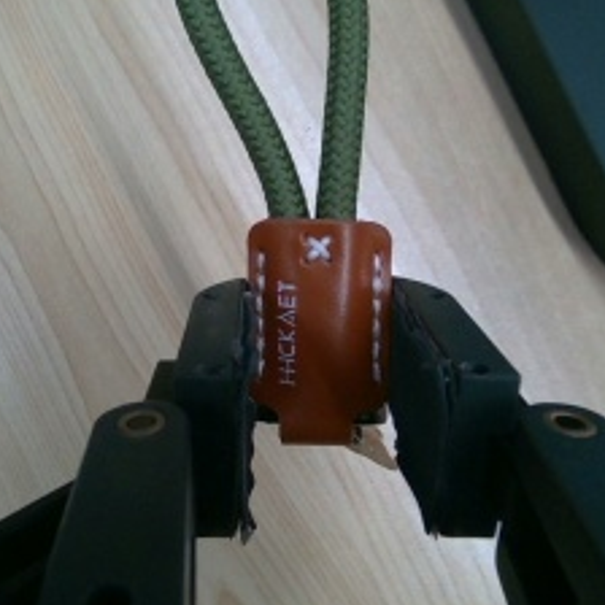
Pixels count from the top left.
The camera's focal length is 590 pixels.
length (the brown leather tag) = 35 mm
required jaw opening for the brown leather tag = 20 mm
